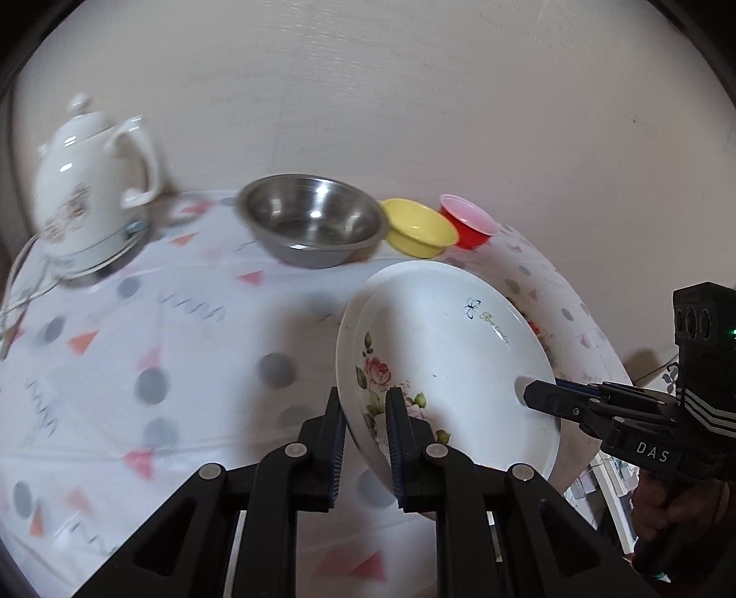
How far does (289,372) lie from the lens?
0.216 meters

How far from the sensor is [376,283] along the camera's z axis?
153 millimetres

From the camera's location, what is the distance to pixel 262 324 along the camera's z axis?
23.5cm

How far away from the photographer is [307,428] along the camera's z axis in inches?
3.72

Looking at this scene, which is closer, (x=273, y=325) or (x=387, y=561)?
(x=387, y=561)

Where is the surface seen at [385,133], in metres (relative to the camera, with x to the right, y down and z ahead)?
(0.032, -0.309, 0.391)

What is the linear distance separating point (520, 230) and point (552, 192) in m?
0.168

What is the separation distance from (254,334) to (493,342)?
7.41 inches

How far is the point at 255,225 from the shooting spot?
0.242 meters

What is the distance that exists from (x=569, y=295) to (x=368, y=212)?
0.456 m

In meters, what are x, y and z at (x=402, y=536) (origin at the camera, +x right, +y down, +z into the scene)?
(0.026, 0.152, 0.156)

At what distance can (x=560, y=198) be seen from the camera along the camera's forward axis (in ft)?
2.274

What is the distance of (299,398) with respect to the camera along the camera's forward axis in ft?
0.673

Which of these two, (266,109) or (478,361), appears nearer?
(478,361)

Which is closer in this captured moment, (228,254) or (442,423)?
(442,423)

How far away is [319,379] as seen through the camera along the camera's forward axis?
221mm

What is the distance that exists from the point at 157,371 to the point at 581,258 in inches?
51.15

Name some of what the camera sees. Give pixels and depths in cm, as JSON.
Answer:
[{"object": "table", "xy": [184, 322], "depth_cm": 21.0}]
